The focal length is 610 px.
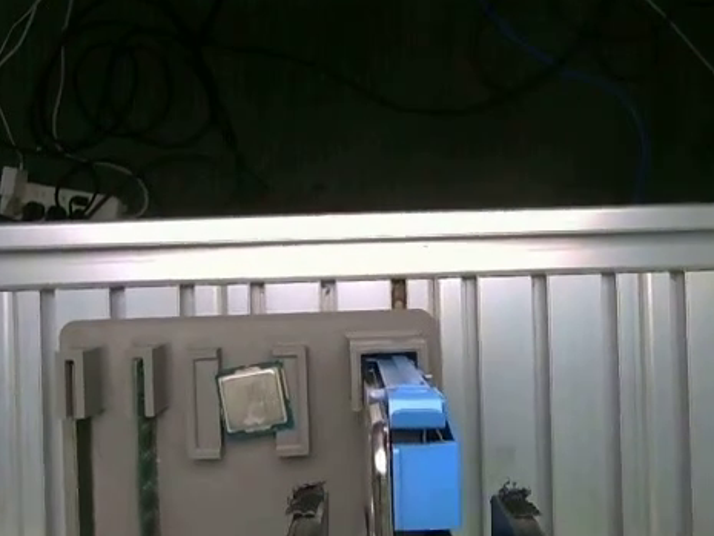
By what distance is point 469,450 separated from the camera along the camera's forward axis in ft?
1.115

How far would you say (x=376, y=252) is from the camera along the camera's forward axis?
342 millimetres

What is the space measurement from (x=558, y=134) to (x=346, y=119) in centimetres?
40.8

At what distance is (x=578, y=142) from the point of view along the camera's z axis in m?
1.170

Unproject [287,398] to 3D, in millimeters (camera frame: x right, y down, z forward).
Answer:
(-37, 69, 321)

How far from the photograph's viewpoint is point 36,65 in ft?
3.829

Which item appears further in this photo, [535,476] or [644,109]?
[644,109]

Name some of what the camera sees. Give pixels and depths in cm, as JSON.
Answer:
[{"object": "disk", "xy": [421, 472], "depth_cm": 18.2}]

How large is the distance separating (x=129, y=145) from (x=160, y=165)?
2.80 inches

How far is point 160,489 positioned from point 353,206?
34.24 inches

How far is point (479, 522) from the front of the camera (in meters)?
0.339

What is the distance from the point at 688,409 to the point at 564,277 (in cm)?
10.4

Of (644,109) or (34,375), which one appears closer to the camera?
(34,375)

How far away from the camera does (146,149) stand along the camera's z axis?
1160 mm

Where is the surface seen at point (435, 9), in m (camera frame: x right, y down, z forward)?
(0.149, -0.493, 1.162)

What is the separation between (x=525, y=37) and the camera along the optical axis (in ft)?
3.825

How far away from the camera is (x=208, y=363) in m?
0.323
